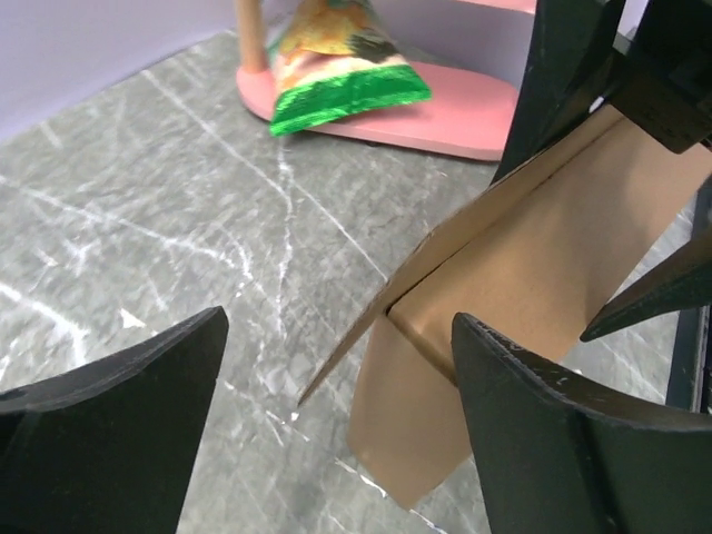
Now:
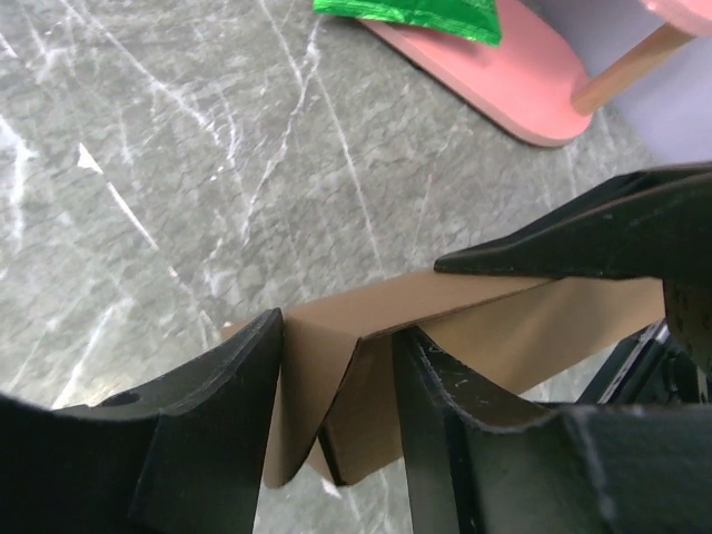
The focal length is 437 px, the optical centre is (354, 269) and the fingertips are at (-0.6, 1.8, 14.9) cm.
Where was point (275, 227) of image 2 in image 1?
[306, 314]
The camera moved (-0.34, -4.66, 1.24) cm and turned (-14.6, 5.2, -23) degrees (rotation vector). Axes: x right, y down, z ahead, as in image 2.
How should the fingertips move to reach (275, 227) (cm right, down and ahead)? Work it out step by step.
Match in image 1: (306, 314)
Lens distortion: small
Corrected for the turn = (306, 314) rotated by (14.6, -5.2, 23) degrees = (274, 174)
Shift in y = 174 - 227 = -53 px
Pixels from centre = 174 - 269 = -95 px
Depth = (focal length * move down - pixels from centre * move ahead) / shift = (437 * (-4.66) - (-95) * 1.24) / (-53) = (-2036.42 - (-117.8)) / (-53) = -1918.62 / (-53) = 36.2 cm
Right of the camera = (x - centre x) * depth / focal length = (275 - 354) * 36.2 / 437 = -6.5 cm
Down from the camera = (y - centre y) * depth / focal length = (227 - 269) * 36.2 / 437 = -3.5 cm
From the fingertips = (right, down, depth) - fingertips = (-6.5, -3.5, 36.2) - (-0.6, 1.8, 14.9) = (-5.9, -5.3, 21.3) cm
Would closing now pinch that exact spot? no
